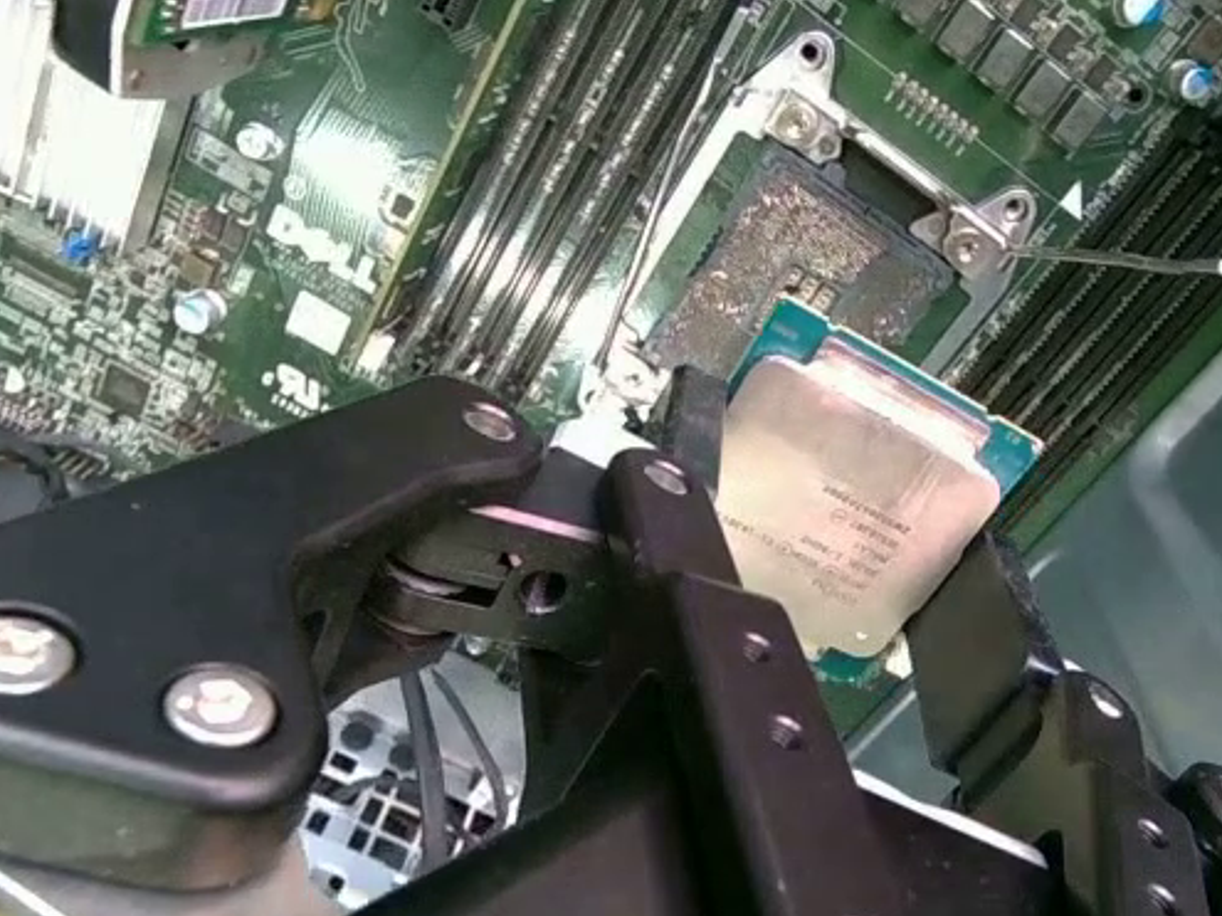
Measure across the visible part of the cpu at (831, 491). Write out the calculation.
Physical size ≈ 4.2 cm
Edges: (722, 423), (953, 566)
Apparent size = √((953 − 722)² + (566 − 423)²) = 272 px
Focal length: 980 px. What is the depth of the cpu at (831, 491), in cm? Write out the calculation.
Distance = focal length × physical size ÷ apparent size = 980 × 4.2 ÷ 272 = 15.1 cm
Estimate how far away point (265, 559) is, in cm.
7.3
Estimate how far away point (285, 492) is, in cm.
8.0
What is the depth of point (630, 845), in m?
0.071
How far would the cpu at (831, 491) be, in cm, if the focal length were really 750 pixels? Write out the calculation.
Distance = focal length × physical size ÷ apparent size = 750 × 4.2 ÷ 272 = 11.6 cm
